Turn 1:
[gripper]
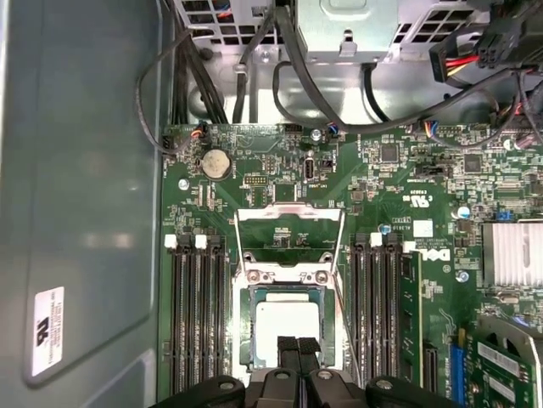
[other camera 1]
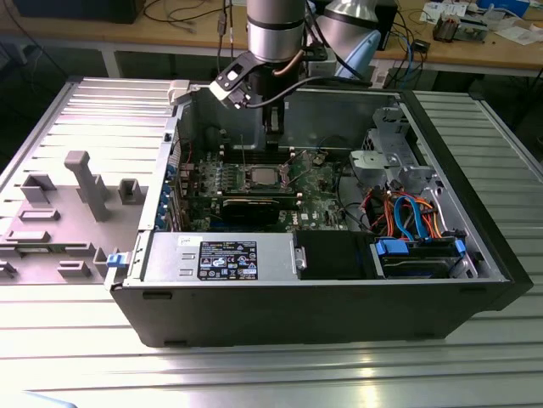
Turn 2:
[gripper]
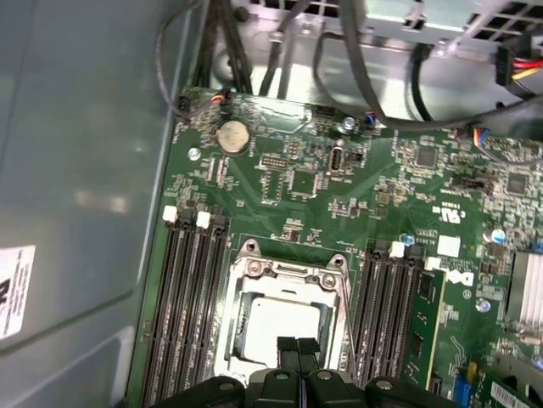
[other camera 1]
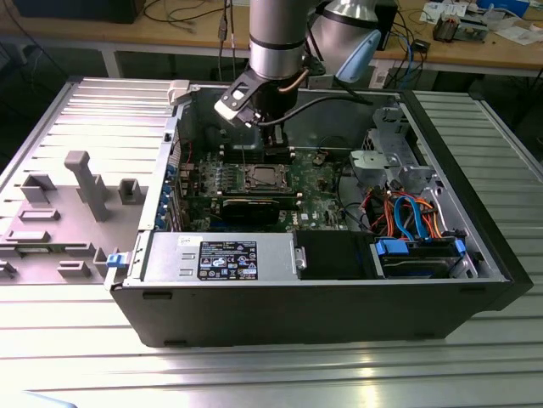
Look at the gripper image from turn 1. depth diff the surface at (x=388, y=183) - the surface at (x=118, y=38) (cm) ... 5
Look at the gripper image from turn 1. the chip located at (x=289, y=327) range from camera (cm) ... 22
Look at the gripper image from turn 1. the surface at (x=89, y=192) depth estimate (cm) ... 16
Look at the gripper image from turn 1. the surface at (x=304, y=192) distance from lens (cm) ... 24
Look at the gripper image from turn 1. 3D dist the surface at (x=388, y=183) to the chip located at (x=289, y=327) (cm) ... 12
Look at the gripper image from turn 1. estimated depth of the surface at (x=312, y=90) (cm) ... 18
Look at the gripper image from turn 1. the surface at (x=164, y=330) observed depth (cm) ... 23
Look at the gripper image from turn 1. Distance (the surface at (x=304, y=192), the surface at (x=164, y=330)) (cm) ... 14
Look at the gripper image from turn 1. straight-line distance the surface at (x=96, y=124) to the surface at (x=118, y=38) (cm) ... 6
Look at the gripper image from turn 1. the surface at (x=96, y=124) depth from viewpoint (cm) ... 16
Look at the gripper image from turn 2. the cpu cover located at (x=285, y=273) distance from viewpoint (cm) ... 21
